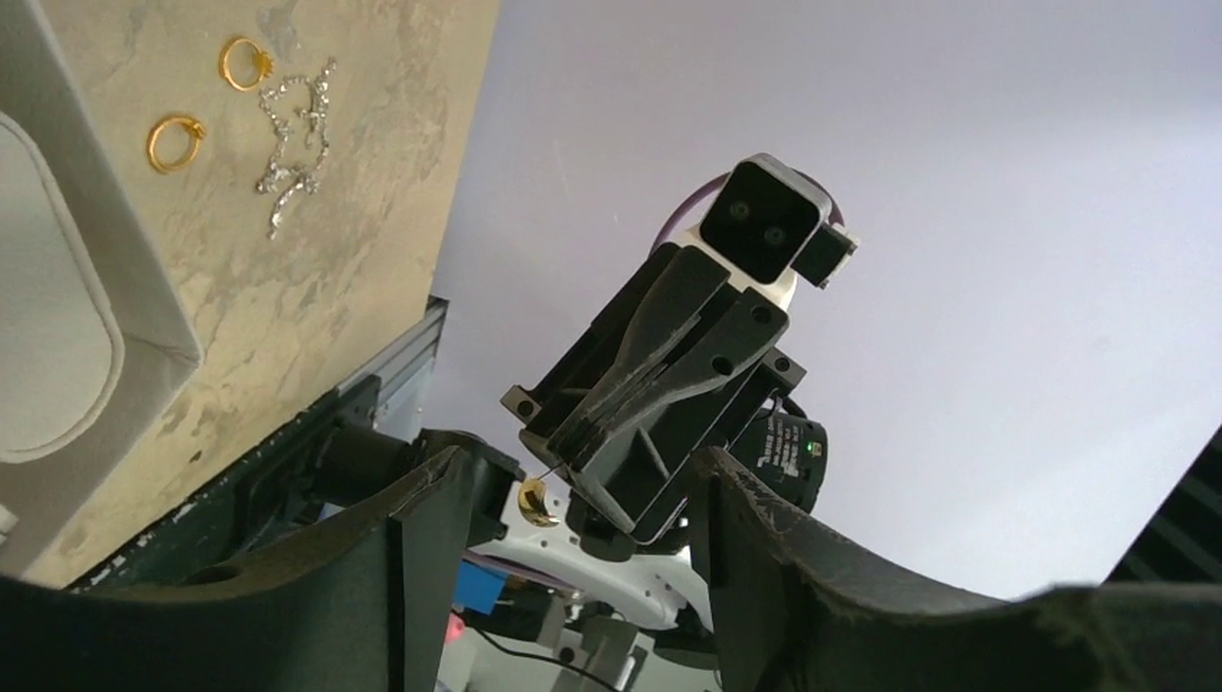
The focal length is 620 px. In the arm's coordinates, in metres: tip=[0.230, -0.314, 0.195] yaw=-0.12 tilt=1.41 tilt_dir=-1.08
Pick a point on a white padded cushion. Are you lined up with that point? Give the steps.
White padded cushion: pixel (61, 339)
Spot straight below the gripper: (151, 336)
Error right in the picture ≈ 0.005 m (as if seen from straight overhead; perspective puts the point's pixel left of the landing spot)
Error up in the picture ≈ 0.027 m
Picture right, in the arm's axes = (cos(yaw), sin(yaw)) = (cos(-0.12), sin(-0.12)) = (0.993, -0.120)
Picture up, in the arm's axes = (-sin(yaw), cos(yaw)) = (0.120, 0.993)
Move = error right × picture right + error up × picture up = 0.005 × (0.993, -0.120) + 0.027 × (0.120, 0.993) = (0.008, 0.026) m
Goal = tip + move = (0.230, -0.314) + (0.008, 0.026) = (0.238, -0.288) m
Length of the move = √(0.008² + 0.026²) = 0.027 m
Lined up (within 0.02 m)? 0.027 ≥ 0.02, so no
